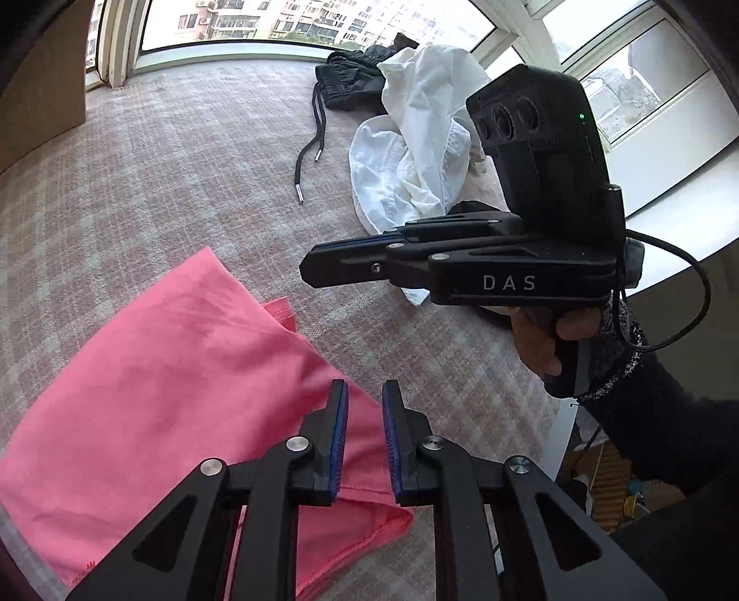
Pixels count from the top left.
Q1. Depth of the spot at [337, 194] from the viewer? In millimetres, please.
A1. 250 mm

Q2. How much farther than the spot at [233, 497] is the spot at [159, 415] from the camera? In millimetres, please.
A2. 53 mm

Q3. depth of the white shirt at [416, 139]
In millimetres, please.
A3. 263 mm

Q4. Tell me if the spot at [536, 143] is nearer to the camera than 40 mm.
A4. no

